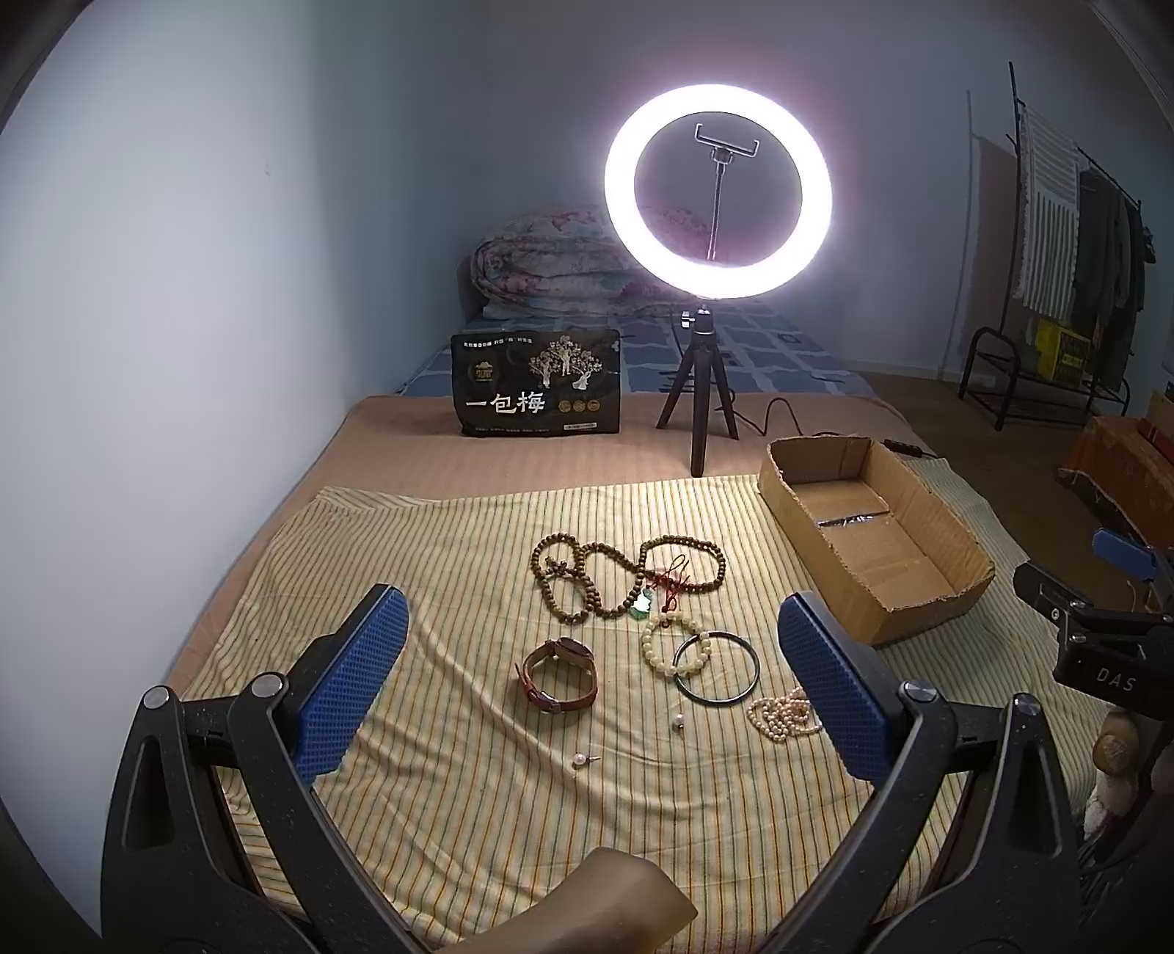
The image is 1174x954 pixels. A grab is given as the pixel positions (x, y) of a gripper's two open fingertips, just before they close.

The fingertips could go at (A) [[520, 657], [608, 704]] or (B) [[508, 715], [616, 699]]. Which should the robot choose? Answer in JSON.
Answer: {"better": "A", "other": "slips"}

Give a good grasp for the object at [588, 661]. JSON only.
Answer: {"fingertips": [[506, 685], [609, 672]]}

